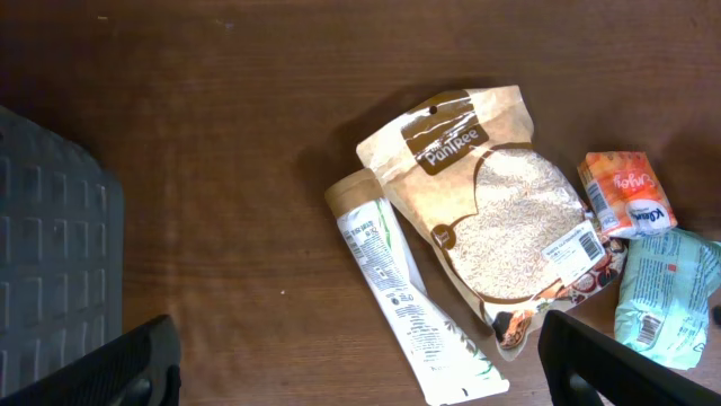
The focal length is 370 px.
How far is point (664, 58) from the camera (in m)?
0.363
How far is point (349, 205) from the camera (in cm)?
29.8
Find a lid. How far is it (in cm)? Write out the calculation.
Pixel: (356, 190)
Edge pixels: (327, 203), (376, 181)
Size in the image = √((376 − 327)² + (203 − 181)²) = 54 px
True size ≈ 4.5 cm
Depth = focal length × true size ÷ size in the image = 370 × 4.5 ÷ 54 = 30.8 cm
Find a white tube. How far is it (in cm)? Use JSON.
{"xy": [456, 373], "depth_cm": 30.1}
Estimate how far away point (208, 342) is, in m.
0.333
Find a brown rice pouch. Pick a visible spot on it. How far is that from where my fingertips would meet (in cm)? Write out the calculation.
Where the fingertips would meet: pixel (357, 334), depth ≈ 9.5 cm
Brown rice pouch: pixel (487, 199), depth ≈ 33.1 cm
Ahead = object depth − fingertip depth = 33.1 − 9.5 = 23.6 cm
Right of the fingertips ≈ 11.5 cm
Down from the fingertips ≈ -3.9 cm
Straight-line distance = √(ahead² + right² + down²) = √(23.6² + 11.5² + (-3.9)²) = 26.5 cm
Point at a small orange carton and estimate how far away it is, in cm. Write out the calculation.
Pixel: (626, 196)
Edge pixels: (609, 152), (643, 236)
Size in the image = √((643 − 609)² + (236 − 152)²) = 91 px
True size ≈ 7.8 cm
Depth = focal length × true size ÷ size in the image = 370 × 7.8 ÷ 91 = 31.7 cm
